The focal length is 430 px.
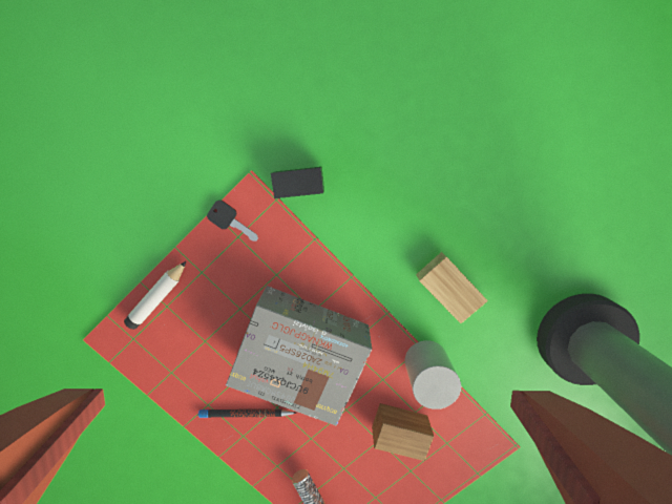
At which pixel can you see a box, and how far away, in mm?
(300, 356), 386 mm

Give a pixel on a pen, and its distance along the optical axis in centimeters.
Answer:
(244, 413), 45.5 centimeters

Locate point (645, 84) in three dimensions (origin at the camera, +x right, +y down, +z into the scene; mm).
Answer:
(272, -147, 382)

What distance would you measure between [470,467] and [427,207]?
293 mm

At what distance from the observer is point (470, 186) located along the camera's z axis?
0.405 meters

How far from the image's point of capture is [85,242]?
42.3 cm

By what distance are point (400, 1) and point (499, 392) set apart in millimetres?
389

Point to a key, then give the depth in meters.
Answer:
(228, 218), 0.410 meters

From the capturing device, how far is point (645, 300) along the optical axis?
1.409ft

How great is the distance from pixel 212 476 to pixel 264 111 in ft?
1.301

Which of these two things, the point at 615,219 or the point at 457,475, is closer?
the point at 615,219

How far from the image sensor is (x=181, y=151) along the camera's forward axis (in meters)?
0.401

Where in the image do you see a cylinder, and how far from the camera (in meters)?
(432, 375), 0.391 meters

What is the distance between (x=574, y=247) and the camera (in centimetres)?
41.8

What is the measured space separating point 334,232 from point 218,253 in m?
0.114

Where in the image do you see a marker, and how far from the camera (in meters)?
[153, 297], 0.417 meters

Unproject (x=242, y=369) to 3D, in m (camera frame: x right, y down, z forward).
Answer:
(-0.085, 0.105, 0.390)

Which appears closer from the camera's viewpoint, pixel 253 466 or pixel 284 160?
pixel 284 160

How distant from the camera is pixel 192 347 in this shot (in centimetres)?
44.5

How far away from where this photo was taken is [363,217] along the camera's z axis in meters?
0.414

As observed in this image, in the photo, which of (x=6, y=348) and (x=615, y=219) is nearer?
(x=615, y=219)

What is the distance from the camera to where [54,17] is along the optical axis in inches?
14.78

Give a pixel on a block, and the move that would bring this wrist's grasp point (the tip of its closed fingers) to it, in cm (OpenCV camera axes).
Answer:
[297, 182], offset (-2.7, -9.9, 26.9)
